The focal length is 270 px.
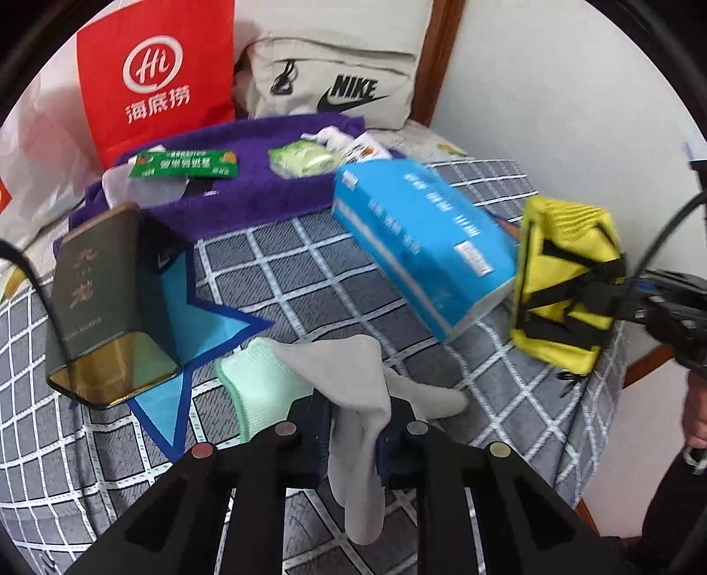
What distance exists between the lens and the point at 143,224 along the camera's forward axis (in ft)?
0.486

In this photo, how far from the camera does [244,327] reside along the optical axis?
0.170 meters

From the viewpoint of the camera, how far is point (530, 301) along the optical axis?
14.7 cm

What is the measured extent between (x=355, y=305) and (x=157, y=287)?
0.144 m

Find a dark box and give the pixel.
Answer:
[98, 292]

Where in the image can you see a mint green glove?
(260, 388)

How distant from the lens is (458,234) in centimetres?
16.6

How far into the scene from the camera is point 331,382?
10.0 cm

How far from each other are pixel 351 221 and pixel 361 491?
0.196 m

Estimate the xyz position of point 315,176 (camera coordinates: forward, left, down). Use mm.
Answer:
(216, 29, -114)

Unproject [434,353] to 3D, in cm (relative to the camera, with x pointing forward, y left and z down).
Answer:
(17.7, -5.8, 3.1)

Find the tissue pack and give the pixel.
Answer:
[420,243]

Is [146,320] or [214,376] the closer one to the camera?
[146,320]

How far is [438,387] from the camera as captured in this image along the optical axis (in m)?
0.165

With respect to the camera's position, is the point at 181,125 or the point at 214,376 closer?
the point at 214,376

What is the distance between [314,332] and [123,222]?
0.510 ft

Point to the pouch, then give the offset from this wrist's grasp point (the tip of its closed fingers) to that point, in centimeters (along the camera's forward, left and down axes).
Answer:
(560,282), offset (-0.4, -12.8, -5.0)

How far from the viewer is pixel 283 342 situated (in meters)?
0.168

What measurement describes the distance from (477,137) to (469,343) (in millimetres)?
611

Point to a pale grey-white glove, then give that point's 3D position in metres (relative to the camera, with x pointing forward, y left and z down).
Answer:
(358, 398), at (0.093, -0.003, 0.032)

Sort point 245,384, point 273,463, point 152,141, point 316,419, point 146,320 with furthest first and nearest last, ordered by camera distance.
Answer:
point 152,141 > point 245,384 > point 146,320 > point 316,419 > point 273,463

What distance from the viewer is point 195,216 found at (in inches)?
7.29
